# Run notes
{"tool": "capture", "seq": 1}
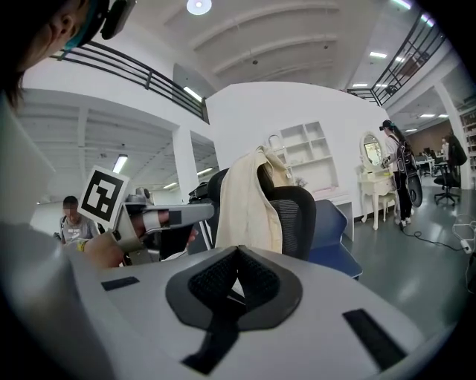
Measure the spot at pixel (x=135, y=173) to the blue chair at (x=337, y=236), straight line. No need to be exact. Roughly 17 ft
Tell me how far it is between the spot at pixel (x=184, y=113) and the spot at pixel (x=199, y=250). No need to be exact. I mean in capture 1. Roughly 7 ft
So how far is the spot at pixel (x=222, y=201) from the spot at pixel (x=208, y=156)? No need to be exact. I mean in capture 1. Roughly 12 ft
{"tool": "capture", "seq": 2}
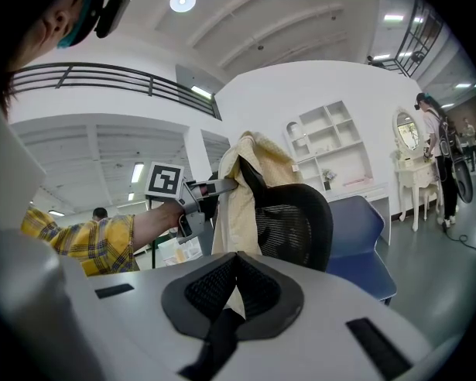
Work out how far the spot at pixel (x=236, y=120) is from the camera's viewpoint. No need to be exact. Roughly 7 ft
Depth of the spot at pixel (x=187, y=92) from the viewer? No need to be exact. Roughly 7 ft
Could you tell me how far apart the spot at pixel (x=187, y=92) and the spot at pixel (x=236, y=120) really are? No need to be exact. Roughly 4 ft
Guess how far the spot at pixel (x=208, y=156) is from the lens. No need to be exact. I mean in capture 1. Roughly 12 ft
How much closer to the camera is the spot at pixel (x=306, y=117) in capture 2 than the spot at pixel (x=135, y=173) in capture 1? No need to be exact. 5 ft
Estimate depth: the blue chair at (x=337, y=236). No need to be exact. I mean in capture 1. Roughly 2 ft
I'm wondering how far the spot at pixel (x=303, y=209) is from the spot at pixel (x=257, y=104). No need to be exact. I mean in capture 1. Roughly 8 ft
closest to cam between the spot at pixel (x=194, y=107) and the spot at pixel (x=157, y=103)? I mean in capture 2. The spot at pixel (x=157, y=103)
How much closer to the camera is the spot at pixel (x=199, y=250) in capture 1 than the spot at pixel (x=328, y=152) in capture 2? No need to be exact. 1 ft
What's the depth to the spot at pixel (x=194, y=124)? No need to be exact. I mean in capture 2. Roughly 6 ft
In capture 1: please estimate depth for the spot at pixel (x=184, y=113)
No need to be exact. Roughly 6 ft
